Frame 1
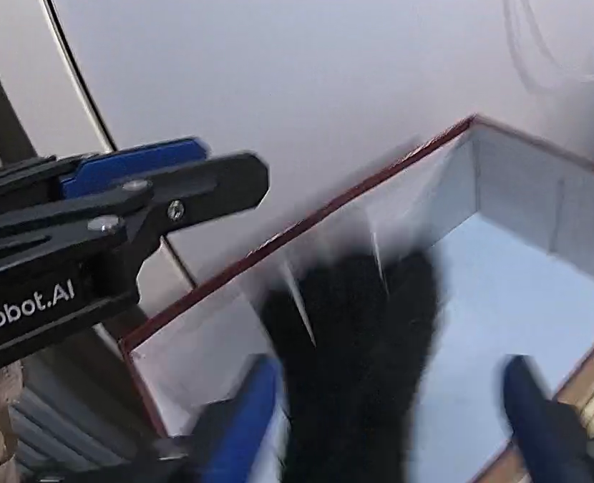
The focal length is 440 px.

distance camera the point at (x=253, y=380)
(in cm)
10.8
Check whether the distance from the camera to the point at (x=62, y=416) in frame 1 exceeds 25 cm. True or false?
true
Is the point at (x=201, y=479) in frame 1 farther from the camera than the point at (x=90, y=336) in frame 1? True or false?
false
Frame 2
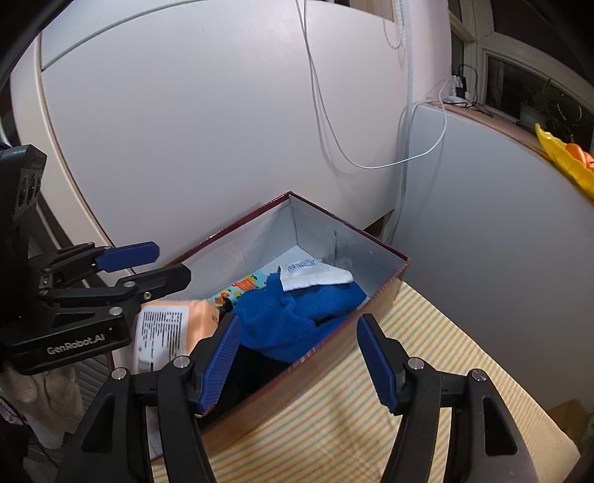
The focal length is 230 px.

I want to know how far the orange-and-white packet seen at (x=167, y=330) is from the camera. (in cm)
17.9
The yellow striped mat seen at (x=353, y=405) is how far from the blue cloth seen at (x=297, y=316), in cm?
12.9
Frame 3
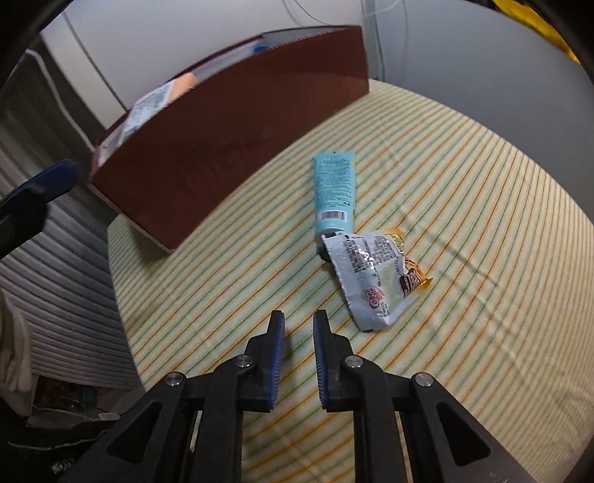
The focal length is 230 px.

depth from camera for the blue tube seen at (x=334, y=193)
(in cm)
15.8
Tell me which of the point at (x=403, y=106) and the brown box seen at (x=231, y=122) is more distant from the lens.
point at (x=403, y=106)
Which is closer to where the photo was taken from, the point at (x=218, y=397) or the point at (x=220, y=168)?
point at (x=218, y=397)
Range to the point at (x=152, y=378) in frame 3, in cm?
14.3
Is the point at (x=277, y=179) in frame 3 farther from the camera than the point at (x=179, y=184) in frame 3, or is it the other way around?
point at (x=277, y=179) in frame 3
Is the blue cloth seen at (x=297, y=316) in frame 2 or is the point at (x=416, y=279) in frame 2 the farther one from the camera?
point at (x=416, y=279) in frame 2
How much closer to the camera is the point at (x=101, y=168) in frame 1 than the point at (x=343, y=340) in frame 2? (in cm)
5.2
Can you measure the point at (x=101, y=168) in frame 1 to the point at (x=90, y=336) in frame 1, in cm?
34.5
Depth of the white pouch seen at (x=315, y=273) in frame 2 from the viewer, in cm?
23.4
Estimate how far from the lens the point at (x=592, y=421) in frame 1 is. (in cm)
21.6
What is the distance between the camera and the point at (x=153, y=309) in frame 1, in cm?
29.9
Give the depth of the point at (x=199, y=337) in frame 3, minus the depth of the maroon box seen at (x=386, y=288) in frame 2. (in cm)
-4.5
